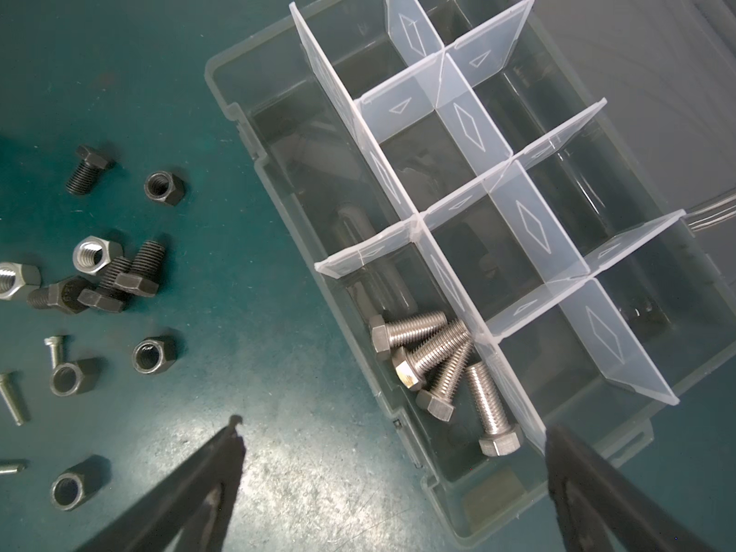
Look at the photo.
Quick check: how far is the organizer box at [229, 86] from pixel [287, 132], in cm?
4.5 cm
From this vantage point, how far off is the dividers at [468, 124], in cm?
19.8 cm
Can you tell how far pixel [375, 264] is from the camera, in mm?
222 mm
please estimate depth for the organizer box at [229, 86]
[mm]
210 mm
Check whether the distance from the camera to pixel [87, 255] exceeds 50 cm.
no
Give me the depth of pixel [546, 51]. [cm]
19.6 cm
